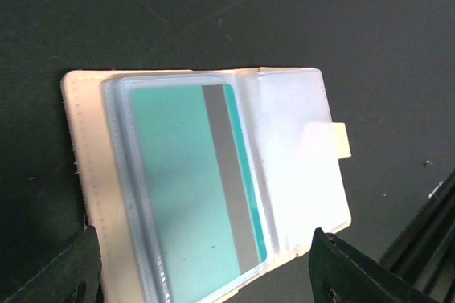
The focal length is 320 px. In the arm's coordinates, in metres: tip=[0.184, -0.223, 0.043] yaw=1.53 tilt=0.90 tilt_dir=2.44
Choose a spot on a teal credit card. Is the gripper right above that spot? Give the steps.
Teal credit card: at (196, 167)
Spot straight below the gripper: (158, 241)
Gap right in the picture ≈ 0.016 m
Gap up in the picture ≈ 0.029 m
Picture right, in the arm's axes = (cos(yaw), sin(yaw)) = (cos(1.53), sin(1.53)) = (0.041, 0.999)
Picture up, in the arm's axes = (-sin(yaw), cos(yaw)) = (-0.999, 0.041)
Move = gap right × picture right + gap up × picture up = 0.016 × (0.041, 0.999) + 0.029 × (-0.999, 0.041) = (-0.028, 0.017) m
Target = tip + move = (0.184, -0.223) + (-0.028, 0.017) = (0.156, -0.206) m
Length of the move = √((-0.028)² + 0.017²) = 0.033 m
Lined up (within 0.02 m)? 0.033 ≥ 0.02, so no
